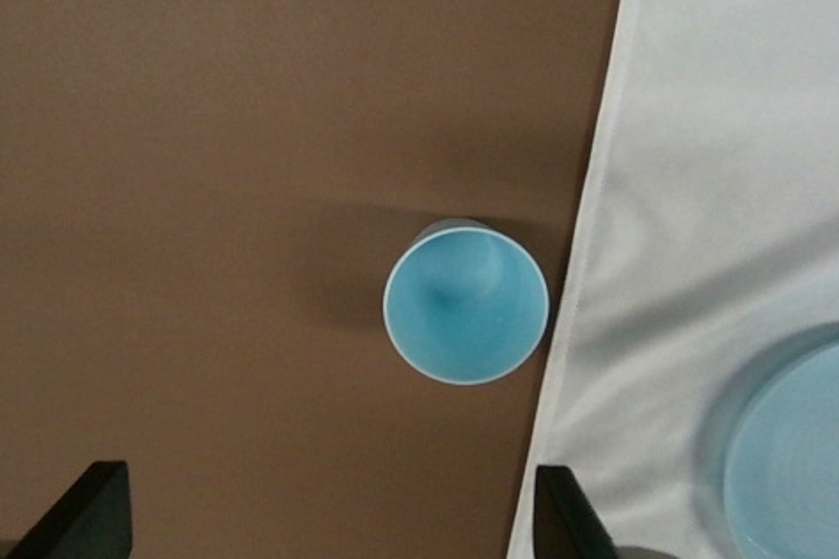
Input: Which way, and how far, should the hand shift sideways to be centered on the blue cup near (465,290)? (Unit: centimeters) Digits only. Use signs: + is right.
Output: 6.4
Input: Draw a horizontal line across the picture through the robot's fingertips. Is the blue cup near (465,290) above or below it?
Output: above
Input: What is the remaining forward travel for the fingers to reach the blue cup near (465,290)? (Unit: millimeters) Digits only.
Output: 244
